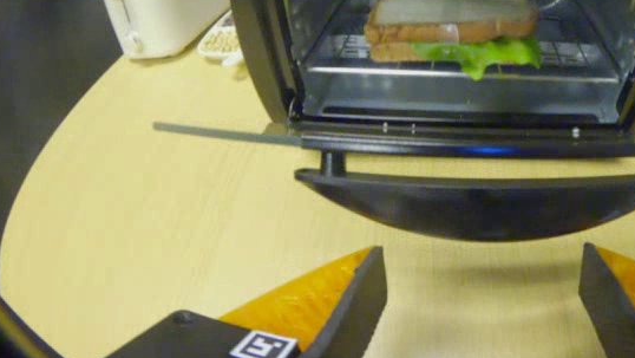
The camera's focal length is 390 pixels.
* **the surface at (x=287, y=91) depth:** 0.28 m
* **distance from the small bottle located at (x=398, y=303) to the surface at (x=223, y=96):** not in this picture
* **the sandwich depth:** 0.22 m
